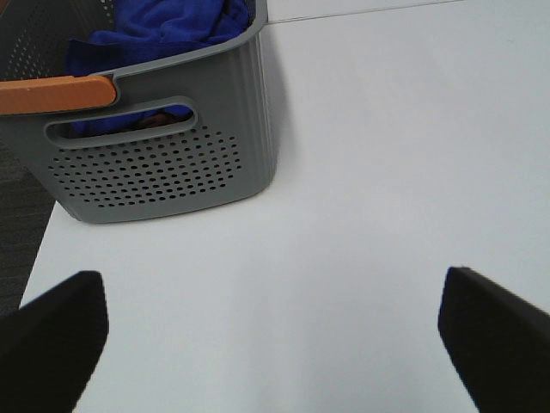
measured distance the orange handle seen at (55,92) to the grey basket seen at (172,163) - 11.4 cm
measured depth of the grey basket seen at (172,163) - 38.8 cm
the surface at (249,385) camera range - 34.2 cm
